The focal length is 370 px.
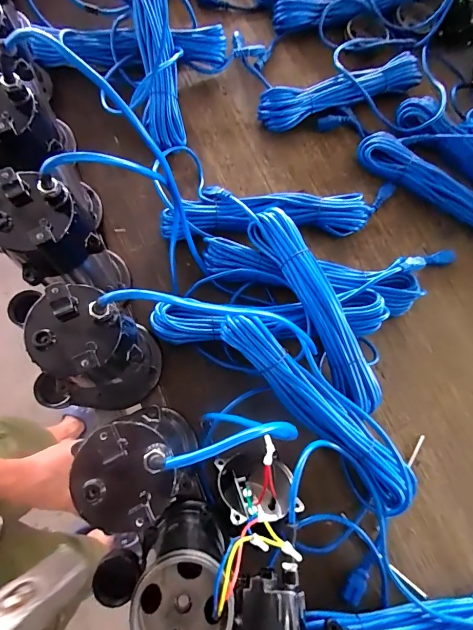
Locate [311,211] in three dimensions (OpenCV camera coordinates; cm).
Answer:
(12.8, -17.6, 62.9)

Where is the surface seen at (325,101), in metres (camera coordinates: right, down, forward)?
(0.170, -0.408, 0.704)

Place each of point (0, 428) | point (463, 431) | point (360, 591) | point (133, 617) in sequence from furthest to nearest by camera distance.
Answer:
1. point (0, 428)
2. point (463, 431)
3. point (360, 591)
4. point (133, 617)

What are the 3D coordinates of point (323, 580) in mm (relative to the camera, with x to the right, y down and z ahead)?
(118, 359, 499)

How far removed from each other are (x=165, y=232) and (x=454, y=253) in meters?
0.519

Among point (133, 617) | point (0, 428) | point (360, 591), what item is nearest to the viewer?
point (133, 617)

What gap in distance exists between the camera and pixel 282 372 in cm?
49.8

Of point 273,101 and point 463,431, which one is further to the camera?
point 273,101

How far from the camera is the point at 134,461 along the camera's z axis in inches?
12.14

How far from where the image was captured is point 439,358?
0.610m

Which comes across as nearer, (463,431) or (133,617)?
(133,617)

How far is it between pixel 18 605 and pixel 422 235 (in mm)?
758

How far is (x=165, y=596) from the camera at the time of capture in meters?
0.340

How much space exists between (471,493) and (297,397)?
33.7cm

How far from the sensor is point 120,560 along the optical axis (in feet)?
1.497

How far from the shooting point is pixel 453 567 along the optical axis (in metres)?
0.536

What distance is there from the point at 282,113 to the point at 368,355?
0.464 m

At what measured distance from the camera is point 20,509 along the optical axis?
2.122ft

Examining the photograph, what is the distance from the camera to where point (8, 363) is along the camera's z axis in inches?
50.25

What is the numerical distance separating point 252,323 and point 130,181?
0.360 meters

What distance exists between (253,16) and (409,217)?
1.795ft

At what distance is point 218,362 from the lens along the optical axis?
1.858 feet

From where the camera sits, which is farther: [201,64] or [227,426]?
[201,64]
